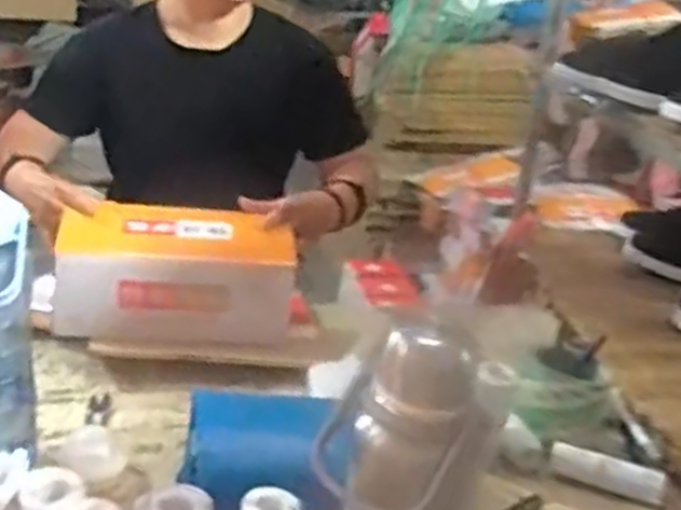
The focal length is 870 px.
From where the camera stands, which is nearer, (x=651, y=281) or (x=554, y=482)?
(x=554, y=482)

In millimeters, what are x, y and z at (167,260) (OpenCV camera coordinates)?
(-219, 6, 1069)

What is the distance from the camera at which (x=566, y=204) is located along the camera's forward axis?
2.824m

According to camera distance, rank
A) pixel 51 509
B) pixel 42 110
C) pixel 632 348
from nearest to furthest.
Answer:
pixel 51 509 < pixel 632 348 < pixel 42 110

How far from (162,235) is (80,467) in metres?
0.365

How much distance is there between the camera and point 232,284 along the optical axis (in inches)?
42.55

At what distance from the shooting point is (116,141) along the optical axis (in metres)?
1.421

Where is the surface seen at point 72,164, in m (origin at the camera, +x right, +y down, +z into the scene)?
(-0.447, -0.152, 1.394)

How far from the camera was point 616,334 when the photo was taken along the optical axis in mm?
1253

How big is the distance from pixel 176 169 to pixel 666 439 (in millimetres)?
855

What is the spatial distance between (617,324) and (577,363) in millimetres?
296

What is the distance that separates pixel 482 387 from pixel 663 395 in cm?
37.1

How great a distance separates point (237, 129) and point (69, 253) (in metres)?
0.532

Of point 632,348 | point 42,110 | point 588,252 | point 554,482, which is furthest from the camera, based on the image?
point 588,252

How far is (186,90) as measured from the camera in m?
1.428

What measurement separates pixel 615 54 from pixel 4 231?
93.4 cm

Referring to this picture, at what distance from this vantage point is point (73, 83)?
1357 millimetres

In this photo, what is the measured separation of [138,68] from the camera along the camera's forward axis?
1384mm

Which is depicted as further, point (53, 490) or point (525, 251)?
point (525, 251)

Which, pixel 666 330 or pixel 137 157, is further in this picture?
pixel 137 157

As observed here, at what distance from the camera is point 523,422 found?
3.023 ft

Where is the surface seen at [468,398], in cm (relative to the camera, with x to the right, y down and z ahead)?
(8.4, 9.8, 61.4)

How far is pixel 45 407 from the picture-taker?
2.985 ft
